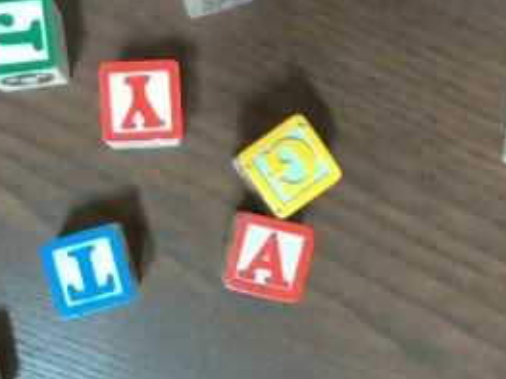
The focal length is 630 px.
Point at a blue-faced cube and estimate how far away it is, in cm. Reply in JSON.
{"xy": [89, 270], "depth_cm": 24.0}
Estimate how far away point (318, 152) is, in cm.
24.0
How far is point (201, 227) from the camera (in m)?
0.271
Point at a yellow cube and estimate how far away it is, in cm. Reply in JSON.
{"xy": [287, 168], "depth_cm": 24.0}
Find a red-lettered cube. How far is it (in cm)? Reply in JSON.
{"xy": [141, 85], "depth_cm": 23.6}
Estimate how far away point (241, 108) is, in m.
0.268
